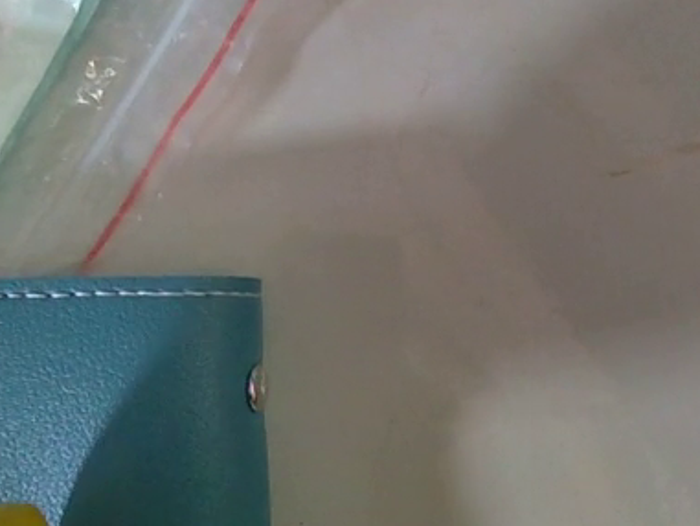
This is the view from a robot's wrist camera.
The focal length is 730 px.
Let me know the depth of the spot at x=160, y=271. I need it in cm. 11.3 cm.
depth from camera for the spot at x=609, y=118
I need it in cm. 11.8 cm.
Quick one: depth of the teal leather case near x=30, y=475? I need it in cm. 10.2 cm.
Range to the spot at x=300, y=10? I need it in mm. 116 mm.
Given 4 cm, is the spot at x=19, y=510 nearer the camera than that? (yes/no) No.
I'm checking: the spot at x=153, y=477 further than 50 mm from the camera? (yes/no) Yes.
